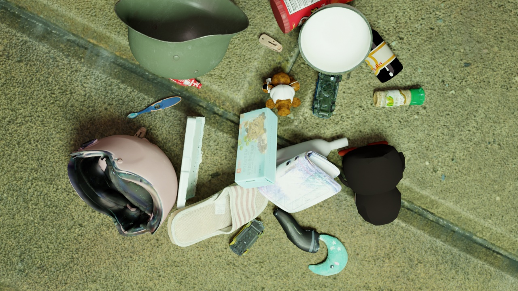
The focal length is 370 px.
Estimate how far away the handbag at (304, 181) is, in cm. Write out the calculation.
Edges: (267, 199), (335, 165)
Physical size across the view ≈ 16.9 cm
Size in the image = sqrt((335 - 267)^2 + (199 - 165)^2) = 76 px
Distance = focal length * physical size / size in the image = 370 * 16.9 / 76 = 82.3 cm
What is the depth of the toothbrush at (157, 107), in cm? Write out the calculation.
Edges: (127, 116), (181, 98)
Physical size across the view ≈ 13.6 cm
Size in the image = sqrt((181 - 127)^2 + (116 - 98)^2) = 57 px
Distance = focal length * physical size / size in the image = 370 * 13.6 / 57 = 88.3 cm
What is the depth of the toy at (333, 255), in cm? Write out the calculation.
Edges: (336, 237), (323, 275)
Physical size across the view ≈ 9.9 cm
Size in the image = sqrt((336 - 323)^2 + (275 - 237)^2) = 40 px
Distance = focal length * physical size / size in the image = 370 * 9.9 / 40 = 91.6 cm
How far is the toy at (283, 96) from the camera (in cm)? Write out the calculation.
Edges: (282, 72), (282, 116)
Physical size across the view ≈ 9.9 cm
Size in the image = 116 - 72 = 44 px
Distance = focal length * physical size / size in the image = 370 * 9.9 / 44 = 83.2 cm
